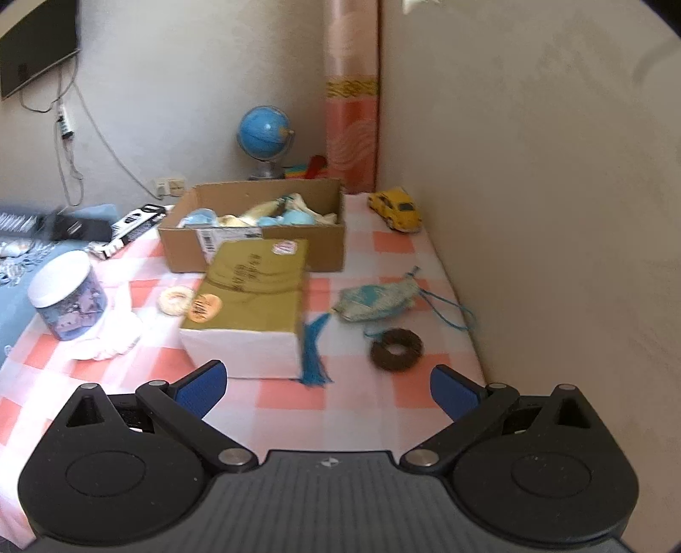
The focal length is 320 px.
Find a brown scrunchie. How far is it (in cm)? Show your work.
Position in the image: (384, 360)
Opposite edges: (370, 349), (422, 349)
Apparent size = 422 - 370 = 52 px
Physical size ≈ 4.5 cm
Depth = focal length · physical size / apparent size = 320 · 4.5 / 52 = 27.7 cm
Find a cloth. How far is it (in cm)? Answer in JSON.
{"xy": [370, 408], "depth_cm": 23.5}
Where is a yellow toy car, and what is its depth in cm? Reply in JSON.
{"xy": [393, 204], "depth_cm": 44.4}
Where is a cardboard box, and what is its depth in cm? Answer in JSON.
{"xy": [244, 317], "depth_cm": 23.2}
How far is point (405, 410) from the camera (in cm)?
23.2
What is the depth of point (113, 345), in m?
0.256
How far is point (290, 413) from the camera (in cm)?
23.4
